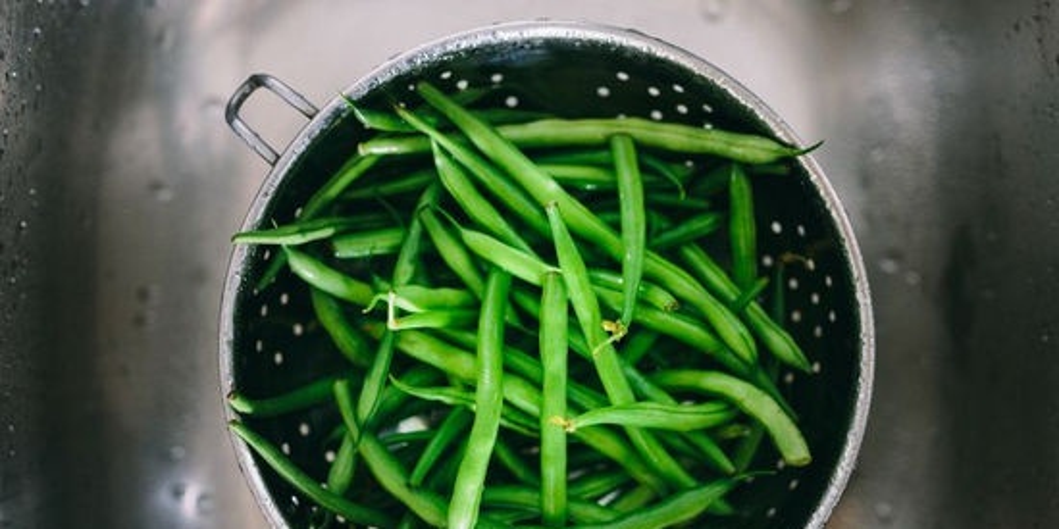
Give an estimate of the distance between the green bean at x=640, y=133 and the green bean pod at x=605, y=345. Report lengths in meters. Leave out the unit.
0.085

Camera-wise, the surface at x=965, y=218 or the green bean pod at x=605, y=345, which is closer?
green bean pod at x=605, y=345

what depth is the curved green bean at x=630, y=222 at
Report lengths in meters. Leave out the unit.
0.648

